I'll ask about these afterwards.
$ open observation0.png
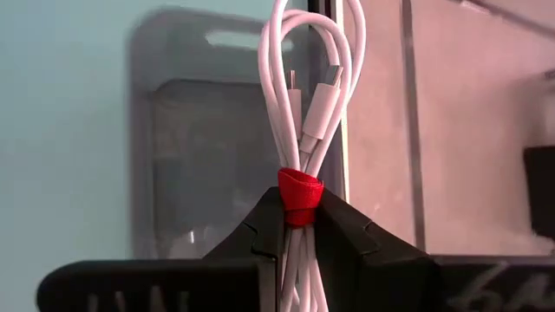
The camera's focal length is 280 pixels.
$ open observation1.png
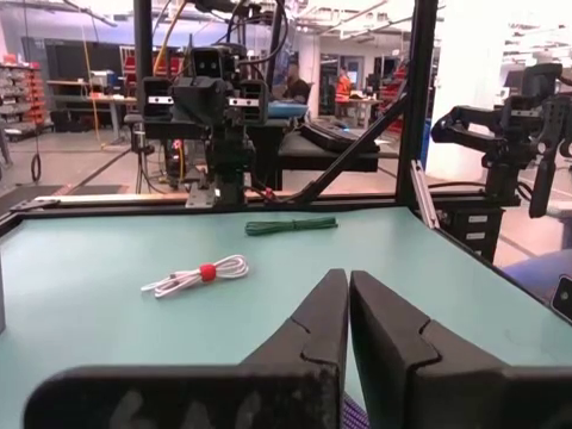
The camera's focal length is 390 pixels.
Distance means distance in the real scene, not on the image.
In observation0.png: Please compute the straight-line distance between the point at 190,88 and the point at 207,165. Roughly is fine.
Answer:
~6 centimetres
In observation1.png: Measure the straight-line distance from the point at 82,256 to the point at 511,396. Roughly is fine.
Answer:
~65 centimetres
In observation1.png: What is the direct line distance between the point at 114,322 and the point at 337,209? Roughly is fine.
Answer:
~49 centimetres
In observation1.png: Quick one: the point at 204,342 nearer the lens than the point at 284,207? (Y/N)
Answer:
Y
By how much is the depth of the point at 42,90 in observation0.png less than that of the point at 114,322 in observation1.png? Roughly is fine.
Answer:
27 centimetres
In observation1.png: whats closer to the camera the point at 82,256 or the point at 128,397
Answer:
the point at 128,397
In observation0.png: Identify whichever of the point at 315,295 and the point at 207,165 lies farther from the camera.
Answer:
the point at 207,165
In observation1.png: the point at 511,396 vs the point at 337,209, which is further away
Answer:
the point at 337,209
